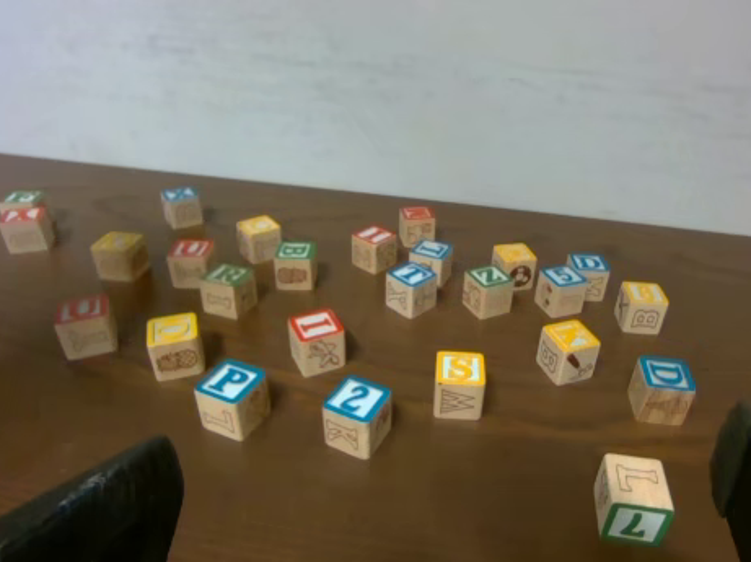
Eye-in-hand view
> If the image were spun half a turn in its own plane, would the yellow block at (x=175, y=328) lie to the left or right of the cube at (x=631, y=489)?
right
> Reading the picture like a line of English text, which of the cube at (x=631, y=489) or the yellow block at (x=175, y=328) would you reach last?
the cube
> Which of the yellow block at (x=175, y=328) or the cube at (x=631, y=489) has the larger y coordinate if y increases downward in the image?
the cube
